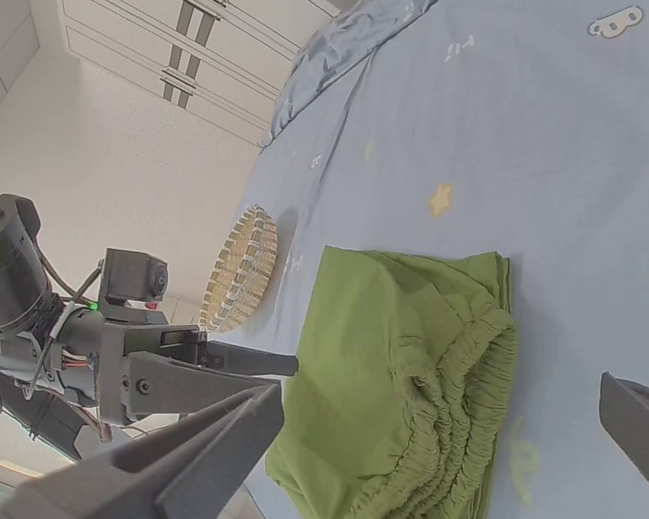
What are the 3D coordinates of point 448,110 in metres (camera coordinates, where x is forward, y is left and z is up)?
(0.359, -0.138, 0.175)

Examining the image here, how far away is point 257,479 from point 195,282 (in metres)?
3.180

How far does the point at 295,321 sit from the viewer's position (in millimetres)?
535

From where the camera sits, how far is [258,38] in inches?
59.60

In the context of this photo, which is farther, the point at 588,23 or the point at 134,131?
the point at 134,131

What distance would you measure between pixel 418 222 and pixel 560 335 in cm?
19.3

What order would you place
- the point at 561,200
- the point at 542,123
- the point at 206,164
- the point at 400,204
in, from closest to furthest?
1. the point at 561,200
2. the point at 542,123
3. the point at 400,204
4. the point at 206,164

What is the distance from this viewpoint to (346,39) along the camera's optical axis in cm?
78.3

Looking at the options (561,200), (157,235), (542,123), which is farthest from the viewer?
(157,235)

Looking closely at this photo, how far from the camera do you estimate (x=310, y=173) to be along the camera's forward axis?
0.725 meters

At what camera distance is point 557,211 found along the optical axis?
198 millimetres

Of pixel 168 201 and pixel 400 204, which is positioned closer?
pixel 400 204

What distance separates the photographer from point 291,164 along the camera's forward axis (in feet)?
2.988

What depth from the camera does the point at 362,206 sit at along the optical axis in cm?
46.2

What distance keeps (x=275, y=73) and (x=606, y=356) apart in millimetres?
1964

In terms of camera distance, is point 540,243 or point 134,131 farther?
point 134,131

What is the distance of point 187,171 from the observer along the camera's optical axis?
279.1 centimetres

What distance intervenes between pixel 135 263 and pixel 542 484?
276mm

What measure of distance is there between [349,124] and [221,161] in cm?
235.0

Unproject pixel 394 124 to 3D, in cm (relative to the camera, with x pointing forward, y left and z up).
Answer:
(46.7, -9.4, 19.5)

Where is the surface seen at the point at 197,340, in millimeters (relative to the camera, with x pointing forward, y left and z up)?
(236, 87, -54)

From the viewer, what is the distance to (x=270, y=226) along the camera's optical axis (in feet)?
2.278

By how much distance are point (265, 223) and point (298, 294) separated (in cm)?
19.4
